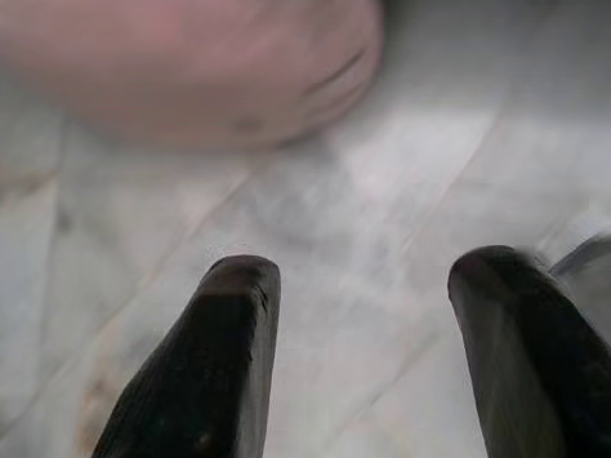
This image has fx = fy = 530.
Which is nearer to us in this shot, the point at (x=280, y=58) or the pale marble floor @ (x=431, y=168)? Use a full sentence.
Between the point at (x=280, y=58) and the pale marble floor @ (x=431, y=168), the one that comes first in depth is the point at (x=280, y=58).
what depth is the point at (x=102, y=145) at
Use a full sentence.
From the lens, the point at (x=102, y=145) is about 779 millimetres away.
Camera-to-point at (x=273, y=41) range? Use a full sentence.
Looking through the camera, the point at (x=273, y=41) is about 431 millimetres away.
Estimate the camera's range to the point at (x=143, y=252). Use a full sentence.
The photo places the point at (x=143, y=252) at a depth of 728 millimetres.
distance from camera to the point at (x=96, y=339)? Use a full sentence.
The point at (x=96, y=339) sits 759 millimetres from the camera.
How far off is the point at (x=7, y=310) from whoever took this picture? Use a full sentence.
Measured from the camera, the point at (x=7, y=310) is 818 millimetres away.
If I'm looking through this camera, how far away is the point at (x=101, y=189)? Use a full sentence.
Measured from the camera, the point at (x=101, y=189) is 772 millimetres away.
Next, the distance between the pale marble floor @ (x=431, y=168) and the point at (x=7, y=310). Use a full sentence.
A straight line from the pale marble floor @ (x=431, y=168) to the point at (x=7, y=310) would be 671 millimetres long.
